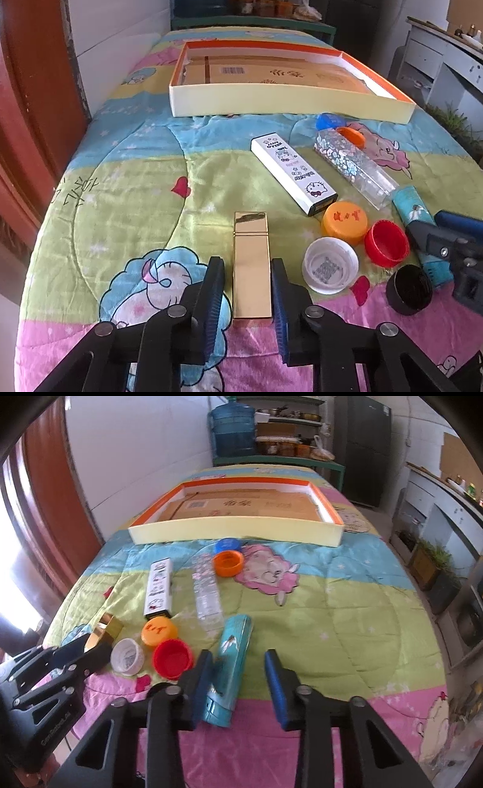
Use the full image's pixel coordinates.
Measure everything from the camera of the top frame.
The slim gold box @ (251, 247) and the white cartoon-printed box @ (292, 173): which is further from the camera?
the white cartoon-printed box
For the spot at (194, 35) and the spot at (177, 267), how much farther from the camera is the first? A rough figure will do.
443 mm
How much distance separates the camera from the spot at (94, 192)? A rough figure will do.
157 mm
